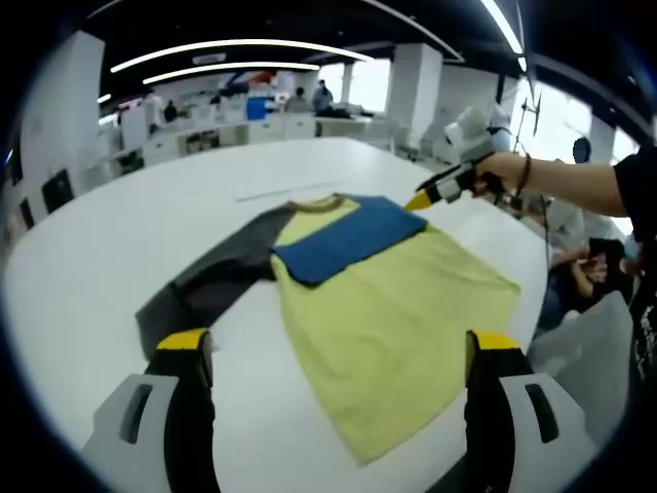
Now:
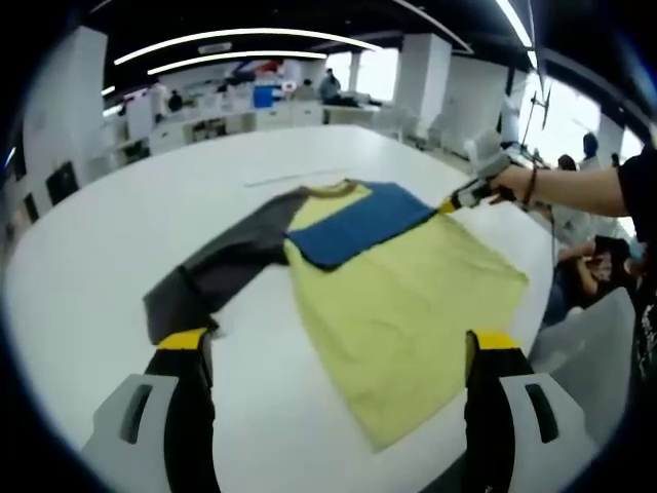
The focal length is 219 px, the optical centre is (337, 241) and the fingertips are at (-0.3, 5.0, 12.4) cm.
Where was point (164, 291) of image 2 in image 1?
[156, 307]
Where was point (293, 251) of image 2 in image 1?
[280, 266]
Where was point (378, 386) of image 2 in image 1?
[364, 401]
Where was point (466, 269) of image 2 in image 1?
[456, 282]
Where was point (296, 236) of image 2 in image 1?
[282, 252]
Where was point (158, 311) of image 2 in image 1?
[151, 326]
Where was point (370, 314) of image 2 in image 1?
[355, 330]
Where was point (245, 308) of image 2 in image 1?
[235, 325]
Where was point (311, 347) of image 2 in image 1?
[297, 364]
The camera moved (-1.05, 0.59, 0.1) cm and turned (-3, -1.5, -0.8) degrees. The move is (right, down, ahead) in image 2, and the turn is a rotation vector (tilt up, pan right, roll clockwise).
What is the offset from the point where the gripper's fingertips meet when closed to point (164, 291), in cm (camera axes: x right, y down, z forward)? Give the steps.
In image 1: (156, 307)
Lens distortion: too large to triangulate
Estimated depth ~ 20.2 cm
Right of the camera ~ -21.3 cm
Down from the camera ~ 6.2 cm
From the fingertips = (right, down, depth) - fingertips = (-21.3, 6.2, 20.2) - (-0.3, 5.0, 12.4) = (-21.0, 1.2, 7.8) cm
Between the fingers? no
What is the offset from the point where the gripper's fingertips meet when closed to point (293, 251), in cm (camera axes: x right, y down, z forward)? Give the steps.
In image 1: (280, 266)
Lens distortion: small
Without the rotation = (280, 266) rotated by (3, 1.5, 0.8) degrees = (286, 254)
Parallax in x = 286 - 293 = -7 px, too small to triangulate
Estimated depth ~ 28.7 cm
Right of the camera = (x - centre x) * depth / focal length = (293 - 337) * 28.7 / 219 = -5.8 cm
Down from the camera = (y - centre y) * depth / focal length = (251 - 241) * 28.7 / 219 = 1.3 cm
From the fingertips = (right, down, depth) - fingertips = (-5.8, 1.3, 28.7) - (-0.3, 5.0, 12.4) = (-5.5, -3.7, 16.3) cm
Between the fingers? no
